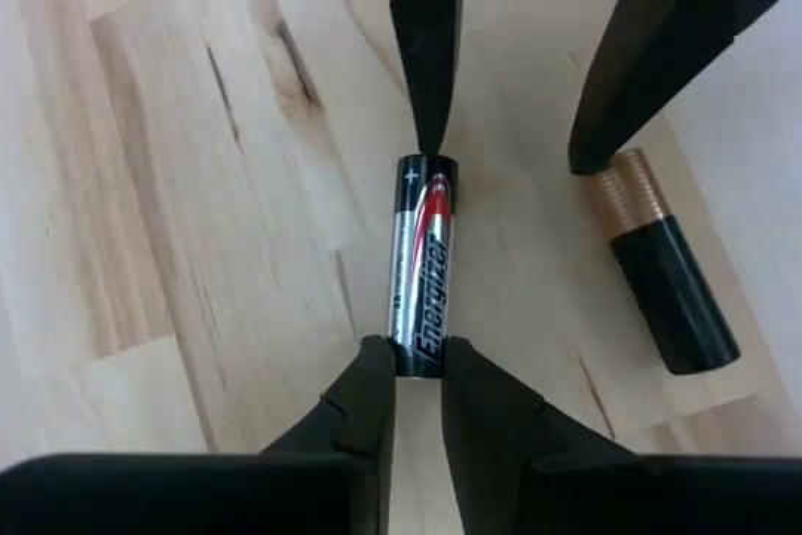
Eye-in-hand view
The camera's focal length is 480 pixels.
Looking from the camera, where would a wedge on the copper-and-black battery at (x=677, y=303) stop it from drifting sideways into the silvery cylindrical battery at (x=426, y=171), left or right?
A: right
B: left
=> B: left
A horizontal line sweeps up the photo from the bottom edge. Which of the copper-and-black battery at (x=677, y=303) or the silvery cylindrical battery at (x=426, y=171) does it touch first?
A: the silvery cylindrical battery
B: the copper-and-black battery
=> B: the copper-and-black battery
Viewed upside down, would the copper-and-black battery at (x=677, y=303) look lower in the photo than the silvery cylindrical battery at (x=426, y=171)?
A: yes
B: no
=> B: no
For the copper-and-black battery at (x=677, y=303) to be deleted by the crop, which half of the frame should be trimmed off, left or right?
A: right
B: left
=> A: right
